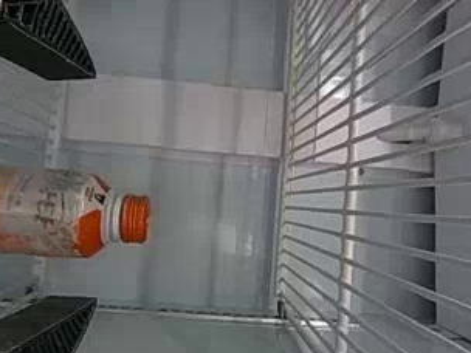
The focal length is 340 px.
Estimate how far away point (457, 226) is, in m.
0.384
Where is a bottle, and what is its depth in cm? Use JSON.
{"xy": [34, 212], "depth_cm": 22.9}
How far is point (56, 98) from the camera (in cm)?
39.0
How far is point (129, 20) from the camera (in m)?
0.424
